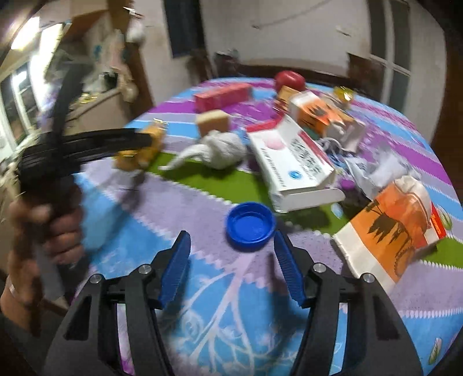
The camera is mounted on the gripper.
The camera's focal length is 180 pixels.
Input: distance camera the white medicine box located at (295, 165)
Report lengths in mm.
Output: roughly 164 millimeters
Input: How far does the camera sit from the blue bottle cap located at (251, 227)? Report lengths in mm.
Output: roughly 154 millimeters
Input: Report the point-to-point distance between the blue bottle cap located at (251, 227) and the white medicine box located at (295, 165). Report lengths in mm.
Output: roughly 74 millimeters
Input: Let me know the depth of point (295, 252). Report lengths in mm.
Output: roughly 87 millimeters
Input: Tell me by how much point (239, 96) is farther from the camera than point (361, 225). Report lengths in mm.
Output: roughly 253 millimeters
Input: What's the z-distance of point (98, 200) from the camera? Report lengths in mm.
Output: roughly 204 millimeters
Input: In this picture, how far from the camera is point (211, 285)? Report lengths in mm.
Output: roughly 122 millimeters
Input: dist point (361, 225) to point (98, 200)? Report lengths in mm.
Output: roughly 314 millimeters
